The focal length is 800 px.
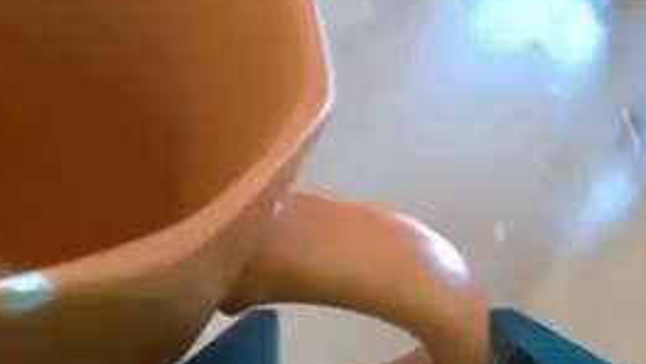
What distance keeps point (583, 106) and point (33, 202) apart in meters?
0.22

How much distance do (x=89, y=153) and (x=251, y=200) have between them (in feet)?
0.22

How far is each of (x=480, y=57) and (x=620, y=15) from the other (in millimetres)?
118

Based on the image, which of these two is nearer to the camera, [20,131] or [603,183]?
[20,131]

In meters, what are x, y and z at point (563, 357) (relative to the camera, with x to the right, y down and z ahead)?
(0.027, 0.020, 0.088)

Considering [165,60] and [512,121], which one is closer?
[165,60]

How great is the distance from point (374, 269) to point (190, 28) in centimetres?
4.3

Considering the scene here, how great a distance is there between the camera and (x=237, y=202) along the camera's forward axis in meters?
0.07

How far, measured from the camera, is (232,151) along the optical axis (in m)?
0.10

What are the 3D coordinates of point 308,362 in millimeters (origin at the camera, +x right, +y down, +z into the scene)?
(-3, 40, 174)

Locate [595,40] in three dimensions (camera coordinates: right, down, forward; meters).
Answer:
(0.117, -0.061, 0.346)

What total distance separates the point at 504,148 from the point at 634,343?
74 millimetres

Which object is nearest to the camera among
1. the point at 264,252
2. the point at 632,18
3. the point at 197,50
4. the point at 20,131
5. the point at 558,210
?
the point at 264,252

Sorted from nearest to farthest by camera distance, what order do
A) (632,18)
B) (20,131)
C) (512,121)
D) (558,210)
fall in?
(20,131) → (558,210) → (512,121) → (632,18)

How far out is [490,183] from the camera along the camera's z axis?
24.7cm

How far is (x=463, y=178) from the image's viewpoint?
0.797 feet

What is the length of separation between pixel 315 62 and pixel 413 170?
151 mm

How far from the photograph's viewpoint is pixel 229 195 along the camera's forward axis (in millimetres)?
71

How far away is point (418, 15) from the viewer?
30.1 centimetres

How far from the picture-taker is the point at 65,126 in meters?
0.13

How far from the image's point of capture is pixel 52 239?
14.0cm

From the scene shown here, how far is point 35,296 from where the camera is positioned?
0.06 meters

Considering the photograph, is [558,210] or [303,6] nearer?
[303,6]
